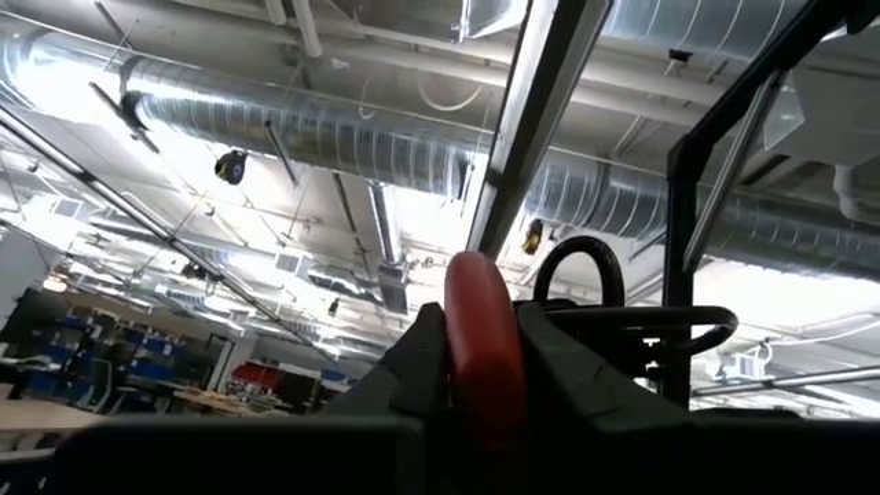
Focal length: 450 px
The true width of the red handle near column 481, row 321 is 1.3 centimeters.
